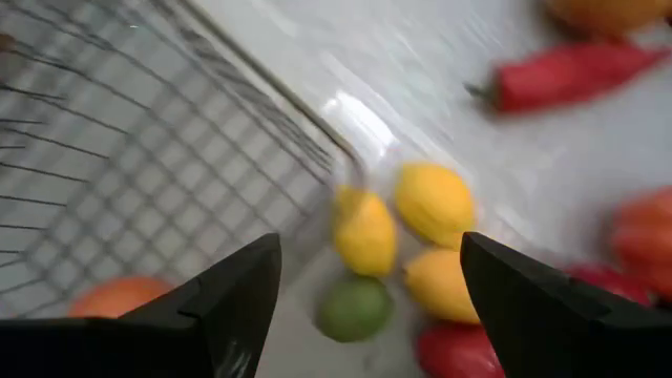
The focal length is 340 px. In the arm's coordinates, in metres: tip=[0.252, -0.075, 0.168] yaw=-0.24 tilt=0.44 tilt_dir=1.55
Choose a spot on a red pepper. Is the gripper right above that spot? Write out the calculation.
Red pepper: at (568, 71)
Spot straight below the gripper: (374, 232)
Gap right in the picture: about 0.141 m
Gap up in the picture: about 0.116 m
Picture right, in the arm's axes = (cos(yaw), sin(yaw)) = (cos(-0.24), sin(-0.24)) = (0.971, -0.238)
Picture up, in the arm's axes = (-sin(yaw), cos(yaw)) = (0.238, 0.971)
Move = gap right * picture right + gap up * picture up = 0.141 * (0.971, -0.238) + 0.116 * (0.238, 0.971) = (0.165, 0.079) m
Goal = tip + move = (0.252, -0.075) + (0.165, 0.079) = (0.417, 0.004) m
Distance to move = sqrt(0.165^2 + 0.079^2) = 0.183 m
Lined up (within 0.02 m)? 0.183 >= 0.02, so no
